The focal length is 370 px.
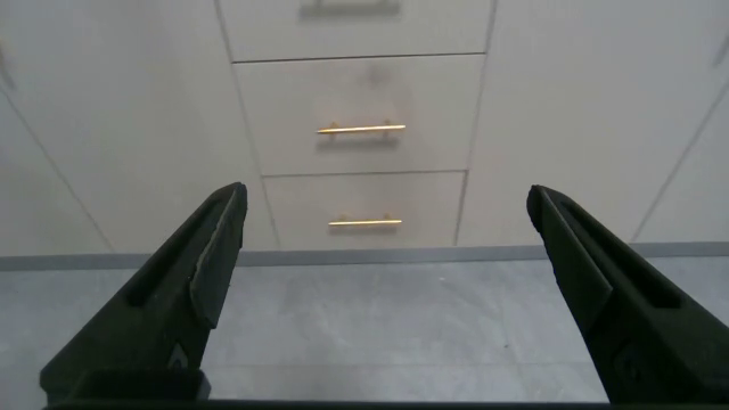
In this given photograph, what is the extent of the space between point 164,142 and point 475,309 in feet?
2.362

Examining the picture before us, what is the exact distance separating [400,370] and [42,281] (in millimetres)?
877

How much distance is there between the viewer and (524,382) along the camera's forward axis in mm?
687

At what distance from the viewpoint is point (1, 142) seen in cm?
70.6

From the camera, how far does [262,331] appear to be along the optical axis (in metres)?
0.772

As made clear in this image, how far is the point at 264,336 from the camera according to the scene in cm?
76.5

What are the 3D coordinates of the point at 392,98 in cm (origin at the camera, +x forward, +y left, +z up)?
(64.4, -5.0, 18.3)

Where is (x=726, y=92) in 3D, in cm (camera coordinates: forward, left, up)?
(64.4, -63.4, 19.4)

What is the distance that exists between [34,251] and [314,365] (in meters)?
0.784

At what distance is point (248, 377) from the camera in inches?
27.77

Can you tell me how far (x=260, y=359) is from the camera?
73.0 centimetres

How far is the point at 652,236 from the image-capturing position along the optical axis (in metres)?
0.901

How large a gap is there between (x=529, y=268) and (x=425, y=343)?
322mm

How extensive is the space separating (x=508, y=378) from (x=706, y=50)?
65.0cm

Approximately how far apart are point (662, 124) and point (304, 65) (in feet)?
2.179

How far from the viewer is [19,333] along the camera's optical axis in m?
0.796

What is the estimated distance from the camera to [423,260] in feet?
2.987

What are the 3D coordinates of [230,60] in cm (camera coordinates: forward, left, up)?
(60.0, 21.5, 23.2)
